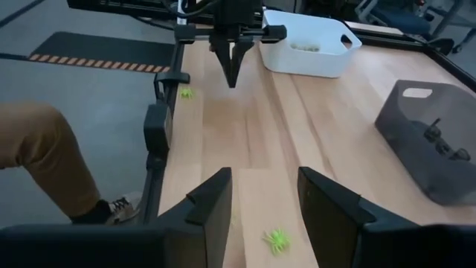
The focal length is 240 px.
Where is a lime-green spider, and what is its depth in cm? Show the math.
Pixel: (277, 238)
Endpoints: (272, 231), (283, 250)
Size in pixels = √((283 − 272)² + (250 − 231)²) = 22 px
Real size ≈ 2.4 cm
Depth = focal length × real size ÷ size in pixels = 240 × 2.4 ÷ 22 = 26.2 cm
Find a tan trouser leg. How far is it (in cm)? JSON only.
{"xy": [68, 178], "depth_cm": 69.0}
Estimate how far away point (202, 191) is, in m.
0.08
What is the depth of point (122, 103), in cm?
162.4
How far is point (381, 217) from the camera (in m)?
0.06
